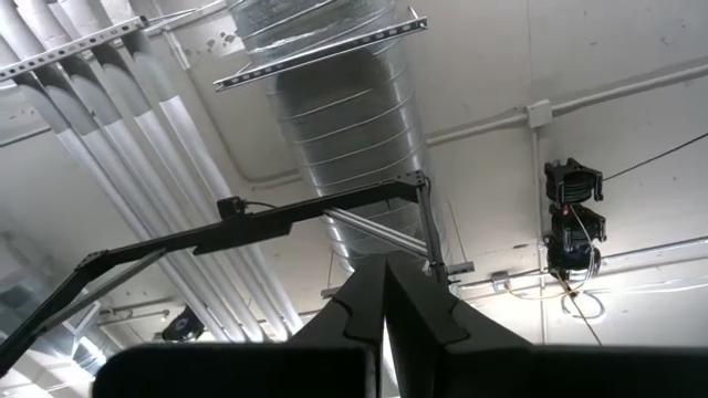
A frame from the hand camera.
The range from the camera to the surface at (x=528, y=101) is 1.96 meters.
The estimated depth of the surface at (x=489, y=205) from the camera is 2.32 meters.
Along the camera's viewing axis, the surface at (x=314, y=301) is 2.49 meters out.
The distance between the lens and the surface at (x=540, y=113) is 1.94 meters.
